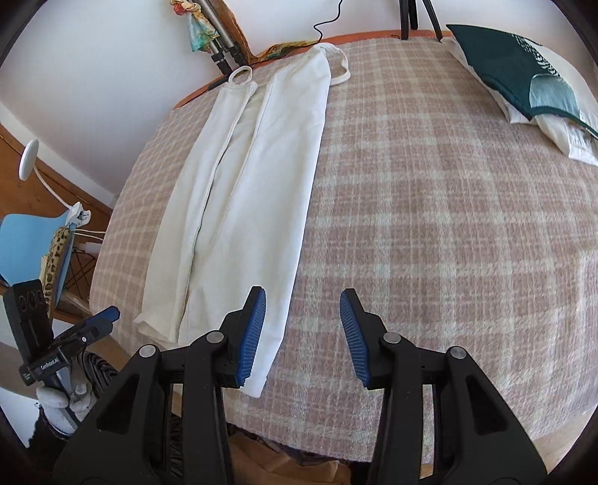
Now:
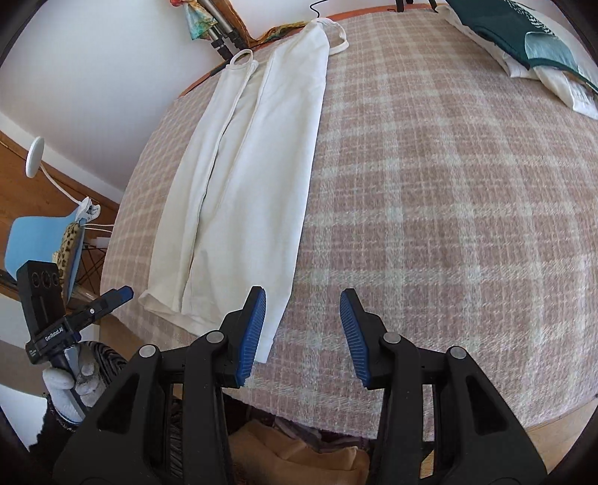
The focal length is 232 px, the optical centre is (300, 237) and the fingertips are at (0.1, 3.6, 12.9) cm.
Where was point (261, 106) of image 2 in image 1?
[259, 138]
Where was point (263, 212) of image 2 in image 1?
[259, 255]
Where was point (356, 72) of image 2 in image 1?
[356, 109]
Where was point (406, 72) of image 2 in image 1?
[407, 114]
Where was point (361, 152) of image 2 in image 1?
[355, 203]
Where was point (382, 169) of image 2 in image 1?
[374, 223]
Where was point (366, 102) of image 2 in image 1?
[364, 147]
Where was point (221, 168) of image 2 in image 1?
[217, 197]
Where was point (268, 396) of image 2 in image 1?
[260, 422]
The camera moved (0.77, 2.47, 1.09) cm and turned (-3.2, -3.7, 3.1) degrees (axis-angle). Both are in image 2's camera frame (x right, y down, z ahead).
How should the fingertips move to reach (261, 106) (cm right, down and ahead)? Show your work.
Same point in image 1: (259, 138)
Lens distortion: too large to triangulate
Depth ≈ 25.8 cm
Right of the camera ≈ -5.0 cm
Down from the camera ≈ -16.7 cm
Offset = (right, down, depth) - fingertips = (-5.0, -16.7, 25.8) - (0.1, 3.6, 12.9) = (-5.1, -20.3, 12.9) cm
Between the fingers? no
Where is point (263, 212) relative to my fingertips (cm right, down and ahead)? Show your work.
Same point in image 1: (259, 255)
Lens distortion: small
Corrected for the turn = (259, 255) rotated by (3.2, 3.7, -3.1) degrees = (275, 244)
Shift in y = 244 - 212 = 32 px
Pixels from centre = 244 - 237 = 7 px
Depth = (focal length × move down - pixels from centre × move ahead) / shift = (232 × 2.47 - 7 × 1.09) / 32 = (573.04 - 7.63) / 32 = 565.41 / 32 = 17.7 cm
Right of the camera = (x - centre x) × depth / focal length = (263 - 300) × 17.7 / 232 = -2.8 cm
Down from the camera = (y - centre y) × depth / focal length = (212 - 237) × 17.7 / 232 = -1.9 cm
Offset = (right, down, depth) - fingertips = (-2.8, -1.9, 17.7) - (0.1, 3.6, 12.9) = (-2.9, -5.5, 4.8) cm
Between the fingers? no
